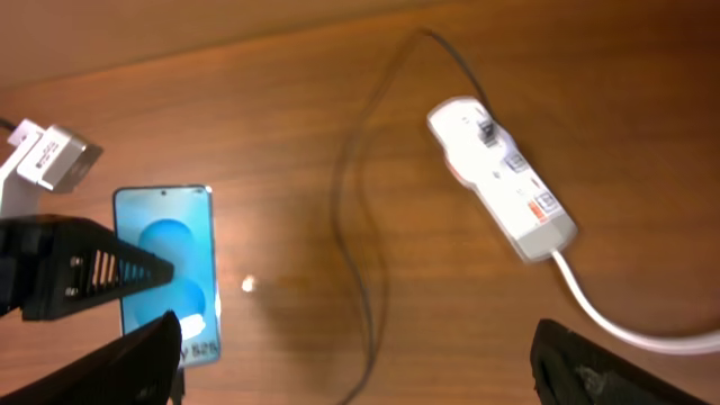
is the gripper right of the phone
Options: Yes | No
=> Yes
How far does the hand need to go straight ahead to be even with the phone?
Options: 179 millimeters | 386 millimeters | 833 millimeters
=> 179 millimeters
